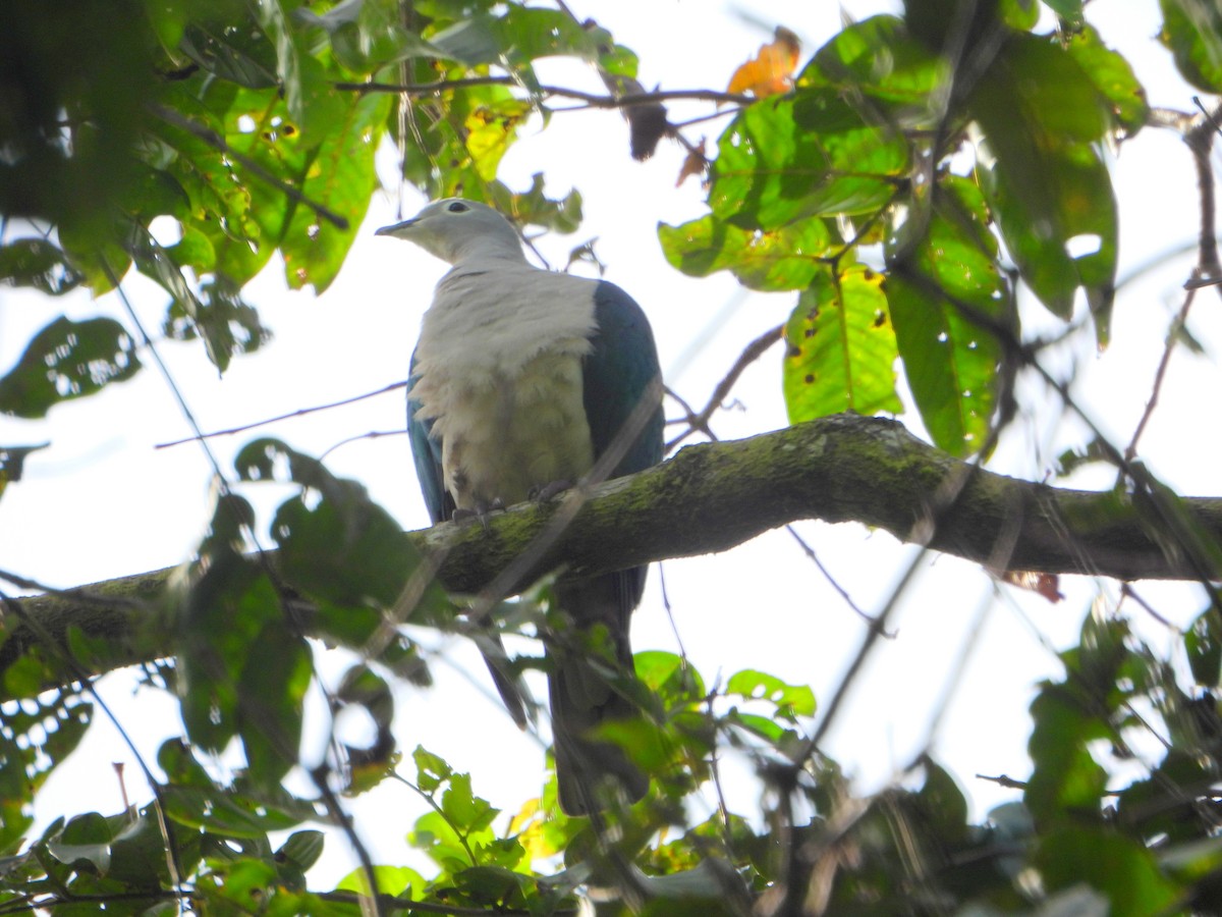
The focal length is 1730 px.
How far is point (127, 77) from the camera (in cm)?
49.6
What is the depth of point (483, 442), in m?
1.202
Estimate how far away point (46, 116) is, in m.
0.495
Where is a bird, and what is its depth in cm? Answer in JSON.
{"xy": [538, 441], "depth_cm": 120.9}
